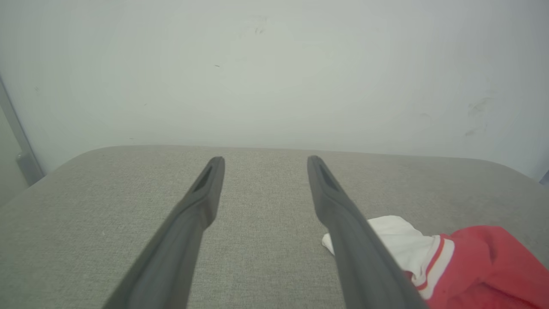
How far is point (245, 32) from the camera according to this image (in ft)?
1.746

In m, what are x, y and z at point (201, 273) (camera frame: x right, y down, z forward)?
(-0.076, 0.133, 0.219)

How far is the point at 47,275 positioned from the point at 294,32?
62.2 centimetres

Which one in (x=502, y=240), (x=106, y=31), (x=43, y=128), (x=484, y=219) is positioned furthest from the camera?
(x=43, y=128)

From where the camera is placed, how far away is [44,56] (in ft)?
1.705

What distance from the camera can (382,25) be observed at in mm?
545

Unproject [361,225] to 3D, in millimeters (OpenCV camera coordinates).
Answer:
(28, 25, 66)

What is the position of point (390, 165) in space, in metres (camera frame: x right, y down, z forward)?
(0.264, 0.038, 0.465)

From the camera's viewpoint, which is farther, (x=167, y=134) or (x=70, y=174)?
(x=167, y=134)

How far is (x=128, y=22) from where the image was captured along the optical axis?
0.503 metres

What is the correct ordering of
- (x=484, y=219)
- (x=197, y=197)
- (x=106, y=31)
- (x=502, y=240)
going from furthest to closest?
(x=106, y=31)
(x=484, y=219)
(x=502, y=240)
(x=197, y=197)

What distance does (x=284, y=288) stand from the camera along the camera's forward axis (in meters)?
0.213

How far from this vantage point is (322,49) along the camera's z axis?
56.1 centimetres

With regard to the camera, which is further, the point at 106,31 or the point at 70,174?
the point at 106,31

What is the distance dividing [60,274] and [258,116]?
0.518 m

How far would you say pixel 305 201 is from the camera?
32.8cm

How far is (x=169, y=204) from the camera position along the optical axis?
302mm

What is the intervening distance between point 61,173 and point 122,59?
12.92 inches

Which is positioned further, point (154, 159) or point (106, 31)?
point (106, 31)

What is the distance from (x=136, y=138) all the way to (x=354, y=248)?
73.4 centimetres

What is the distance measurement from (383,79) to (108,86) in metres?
0.780

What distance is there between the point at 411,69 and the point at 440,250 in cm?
58.4

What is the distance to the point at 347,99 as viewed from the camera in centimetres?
62.8
